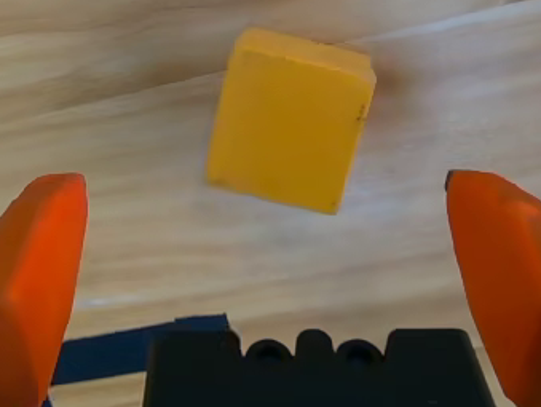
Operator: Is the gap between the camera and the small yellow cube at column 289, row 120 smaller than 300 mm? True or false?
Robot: True.
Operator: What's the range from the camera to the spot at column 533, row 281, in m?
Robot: Around 0.109 m.
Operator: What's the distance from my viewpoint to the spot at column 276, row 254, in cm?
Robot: Around 22.4 cm.
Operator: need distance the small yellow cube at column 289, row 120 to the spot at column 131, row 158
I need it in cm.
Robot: Around 7.3 cm.
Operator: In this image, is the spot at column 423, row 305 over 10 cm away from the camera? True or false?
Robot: True.
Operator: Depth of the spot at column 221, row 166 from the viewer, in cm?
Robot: Around 17.1 cm.
